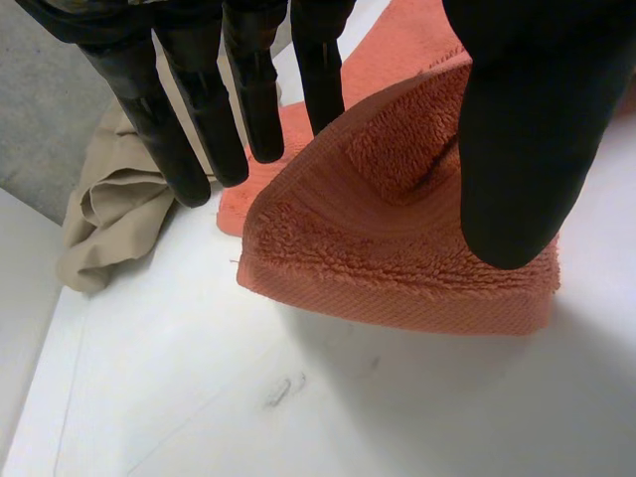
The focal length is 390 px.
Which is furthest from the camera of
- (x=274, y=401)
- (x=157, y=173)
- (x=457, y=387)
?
(x=157, y=173)

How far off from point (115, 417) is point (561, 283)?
0.280m

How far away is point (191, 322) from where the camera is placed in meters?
0.280

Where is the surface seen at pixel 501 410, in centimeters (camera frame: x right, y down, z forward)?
(6.3, 5.8, 13.3)

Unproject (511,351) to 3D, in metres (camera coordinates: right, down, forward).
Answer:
(0.071, 0.040, 0.143)

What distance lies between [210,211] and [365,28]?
0.930 feet

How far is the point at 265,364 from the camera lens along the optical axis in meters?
0.212

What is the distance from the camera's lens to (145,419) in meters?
0.245

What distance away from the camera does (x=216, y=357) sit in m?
0.240

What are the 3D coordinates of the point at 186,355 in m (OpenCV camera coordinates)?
(-0.089, 0.076, 0.260)

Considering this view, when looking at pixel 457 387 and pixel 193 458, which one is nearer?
pixel 457 387

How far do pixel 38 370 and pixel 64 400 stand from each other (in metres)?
0.104

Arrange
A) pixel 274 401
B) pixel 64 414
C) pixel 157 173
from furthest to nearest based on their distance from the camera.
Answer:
pixel 157 173 → pixel 64 414 → pixel 274 401

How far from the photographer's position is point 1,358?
0.387m

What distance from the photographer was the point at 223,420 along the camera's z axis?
0.206 metres

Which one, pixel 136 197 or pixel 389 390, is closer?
pixel 389 390

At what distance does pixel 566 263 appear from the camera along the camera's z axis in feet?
0.492

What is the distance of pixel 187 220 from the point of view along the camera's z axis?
398 mm

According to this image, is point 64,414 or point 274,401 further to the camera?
point 64,414

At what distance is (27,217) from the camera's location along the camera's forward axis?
1.948 ft

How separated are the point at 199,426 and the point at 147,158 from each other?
0.282 meters

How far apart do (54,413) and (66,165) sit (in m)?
0.446

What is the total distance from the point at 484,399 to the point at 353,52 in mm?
357
